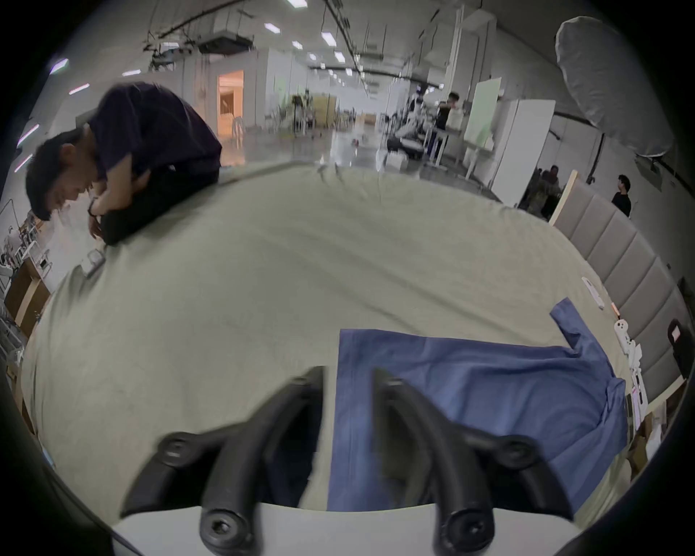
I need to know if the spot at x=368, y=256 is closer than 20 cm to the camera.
no
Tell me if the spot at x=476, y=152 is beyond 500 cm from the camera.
no
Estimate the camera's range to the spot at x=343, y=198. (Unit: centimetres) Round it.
around 50 cm
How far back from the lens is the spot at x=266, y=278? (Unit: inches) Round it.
around 11 in
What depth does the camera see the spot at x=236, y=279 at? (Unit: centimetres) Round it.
around 27 cm
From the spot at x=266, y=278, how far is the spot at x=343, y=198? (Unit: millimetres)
around 321 mm
